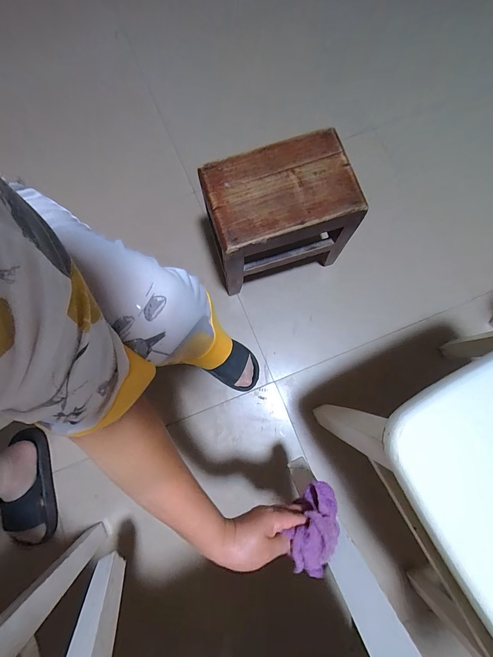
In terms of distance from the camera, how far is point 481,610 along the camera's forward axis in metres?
0.300

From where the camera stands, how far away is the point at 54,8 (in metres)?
0.461

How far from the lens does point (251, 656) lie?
635 mm

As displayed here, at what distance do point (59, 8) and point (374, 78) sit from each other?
0.505 meters

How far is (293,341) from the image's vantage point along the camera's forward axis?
2.557 ft

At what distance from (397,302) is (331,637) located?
2.555 ft

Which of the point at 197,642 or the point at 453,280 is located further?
the point at 453,280

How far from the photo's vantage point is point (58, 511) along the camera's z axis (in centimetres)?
69.0

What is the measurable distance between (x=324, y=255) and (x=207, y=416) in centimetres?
51.4

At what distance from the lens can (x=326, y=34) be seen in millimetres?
267

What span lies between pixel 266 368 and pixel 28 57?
79.9 centimetres

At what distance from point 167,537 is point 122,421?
53.9 centimetres

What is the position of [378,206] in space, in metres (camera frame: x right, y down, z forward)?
(0.348, -0.322, 0.764)

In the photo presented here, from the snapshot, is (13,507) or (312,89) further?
(13,507)

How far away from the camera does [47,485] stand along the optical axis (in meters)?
0.695

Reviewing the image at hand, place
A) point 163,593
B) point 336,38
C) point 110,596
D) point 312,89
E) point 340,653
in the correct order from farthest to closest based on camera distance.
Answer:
point 163,593 > point 340,653 > point 110,596 > point 312,89 > point 336,38

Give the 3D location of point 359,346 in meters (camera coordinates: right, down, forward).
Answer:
(0.301, 0.047, 0.777)

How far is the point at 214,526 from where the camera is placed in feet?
1.143

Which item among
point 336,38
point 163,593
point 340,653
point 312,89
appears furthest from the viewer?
point 163,593

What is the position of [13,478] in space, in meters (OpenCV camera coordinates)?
(-0.501, 0.322, 0.630)

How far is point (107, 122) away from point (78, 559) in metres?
0.895

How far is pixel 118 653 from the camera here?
0.641 metres
